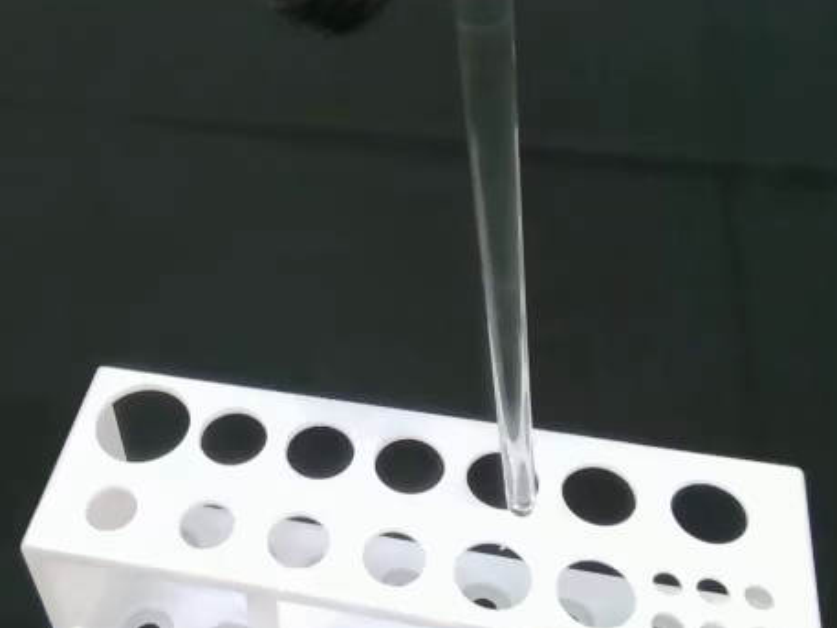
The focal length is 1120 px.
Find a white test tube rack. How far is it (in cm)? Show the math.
Pixel: (206, 564)
Endpoints: (30, 526), (808, 526)
Apparent size = 808 - 30 = 778 px
True size ~ 23.2 cm
Distance = focal length * true size / apparent size = 1120 * 23.2 / 778 = 33.4 cm
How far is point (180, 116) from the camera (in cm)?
63.0
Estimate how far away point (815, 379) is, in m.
0.48
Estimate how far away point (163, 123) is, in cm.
62.6
